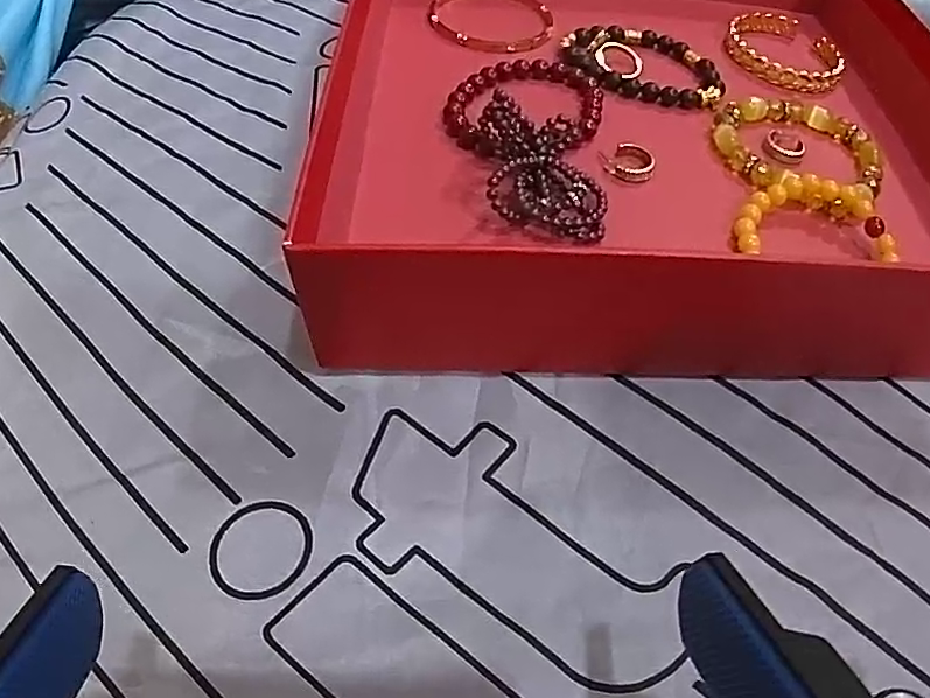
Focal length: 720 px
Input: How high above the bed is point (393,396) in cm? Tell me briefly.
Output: Its height is 0.0cm.
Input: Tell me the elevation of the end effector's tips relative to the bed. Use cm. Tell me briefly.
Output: I'd estimate 3.7cm.
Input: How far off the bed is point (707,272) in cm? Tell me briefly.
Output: It's 4.6cm up.
